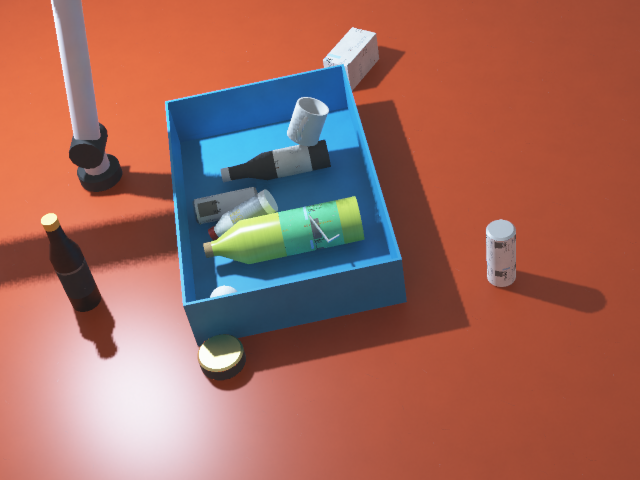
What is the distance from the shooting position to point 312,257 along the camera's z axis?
204.4 centimetres

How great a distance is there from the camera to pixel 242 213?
2.06m

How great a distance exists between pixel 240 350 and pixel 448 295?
0.40 metres

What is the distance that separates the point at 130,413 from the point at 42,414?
0.17 m

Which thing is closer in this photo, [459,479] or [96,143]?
[459,479]

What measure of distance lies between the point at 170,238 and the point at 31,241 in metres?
0.31

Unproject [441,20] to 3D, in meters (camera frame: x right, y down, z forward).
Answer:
(0.298, -0.538, 2.532)

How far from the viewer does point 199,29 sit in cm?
264.8

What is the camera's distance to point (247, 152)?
90.08 inches

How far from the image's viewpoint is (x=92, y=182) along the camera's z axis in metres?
2.25

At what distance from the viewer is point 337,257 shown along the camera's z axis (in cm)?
203.5

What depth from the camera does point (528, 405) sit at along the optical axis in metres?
1.75

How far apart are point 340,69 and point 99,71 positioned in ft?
2.21

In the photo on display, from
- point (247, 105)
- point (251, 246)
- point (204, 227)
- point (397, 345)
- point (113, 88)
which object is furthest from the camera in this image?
point (113, 88)

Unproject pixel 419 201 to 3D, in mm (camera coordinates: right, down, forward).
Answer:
(204, -79, 2115)

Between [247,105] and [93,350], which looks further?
[247,105]

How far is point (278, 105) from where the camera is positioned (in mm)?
2313
